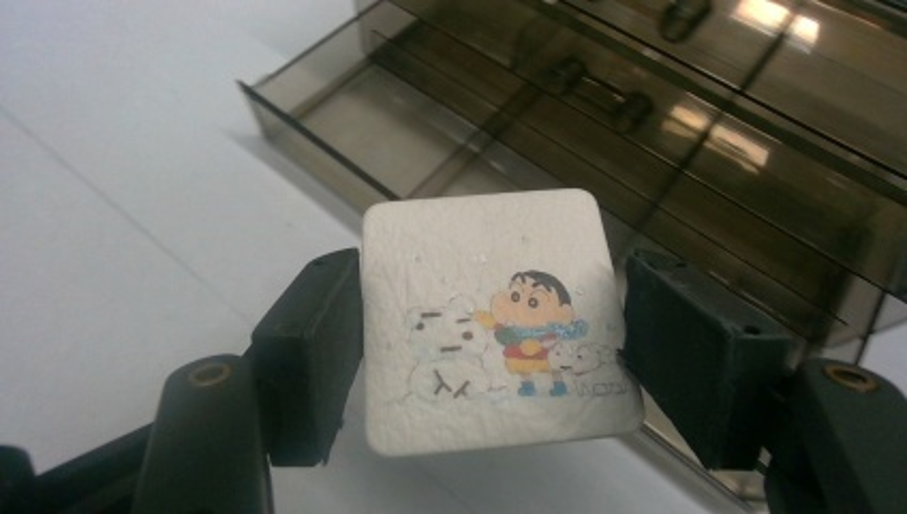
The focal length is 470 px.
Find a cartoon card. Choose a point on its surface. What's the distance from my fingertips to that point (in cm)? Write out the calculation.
Where the fingertips would meet: at (489, 283), depth ≈ 11.2 cm
Cartoon card: at (495, 318), depth ≈ 8.6 cm
Ahead = object depth - fingertip depth = 8.6 - 11.2 = -2.6 cm
Right of the fingertips ≈ -0.1 cm
Down from the fingertips ≈ 0.5 cm
Distance = √(ahead² + right² + down²) = √((-2.6)² + (-0.1)² + 0.5²) = 2.6 cm
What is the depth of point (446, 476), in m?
0.144
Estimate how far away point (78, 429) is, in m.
0.143
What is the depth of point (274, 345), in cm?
6.5
